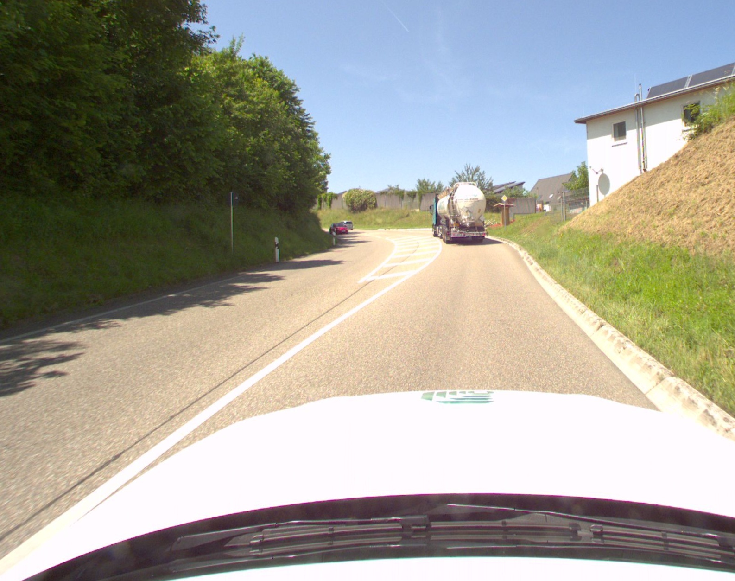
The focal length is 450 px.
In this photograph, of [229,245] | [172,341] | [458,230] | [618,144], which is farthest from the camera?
[458,230]

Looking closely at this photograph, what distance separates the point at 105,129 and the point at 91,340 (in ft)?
33.2

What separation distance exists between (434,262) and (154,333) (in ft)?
38.7

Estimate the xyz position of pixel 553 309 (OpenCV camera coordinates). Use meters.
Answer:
(3.36, 0.35, 7.74)

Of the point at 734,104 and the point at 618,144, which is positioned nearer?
the point at 734,104

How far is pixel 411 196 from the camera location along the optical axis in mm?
77597

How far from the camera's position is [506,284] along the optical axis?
35.7 feet

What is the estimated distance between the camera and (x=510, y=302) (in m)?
8.42

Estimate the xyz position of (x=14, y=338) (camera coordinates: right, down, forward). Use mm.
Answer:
(-4828, 559, 7562)

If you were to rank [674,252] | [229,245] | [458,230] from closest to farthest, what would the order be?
[674,252] → [229,245] → [458,230]

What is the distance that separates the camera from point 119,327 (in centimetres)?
792

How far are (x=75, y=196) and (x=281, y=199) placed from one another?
57.8 feet

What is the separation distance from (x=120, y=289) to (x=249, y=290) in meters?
2.71

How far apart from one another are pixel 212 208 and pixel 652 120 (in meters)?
21.5

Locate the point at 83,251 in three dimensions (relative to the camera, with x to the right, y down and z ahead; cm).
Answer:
(-652, -103, 1206)

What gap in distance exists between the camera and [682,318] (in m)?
5.17

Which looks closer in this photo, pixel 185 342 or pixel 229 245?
pixel 185 342

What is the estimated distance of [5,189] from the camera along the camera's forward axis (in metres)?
11.8

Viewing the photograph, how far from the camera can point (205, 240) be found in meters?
17.7

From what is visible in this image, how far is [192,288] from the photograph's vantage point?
1259 centimetres

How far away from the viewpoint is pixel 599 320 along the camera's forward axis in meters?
5.93

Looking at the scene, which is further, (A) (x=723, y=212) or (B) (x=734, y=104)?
(B) (x=734, y=104)

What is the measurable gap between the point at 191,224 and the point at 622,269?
50.3ft
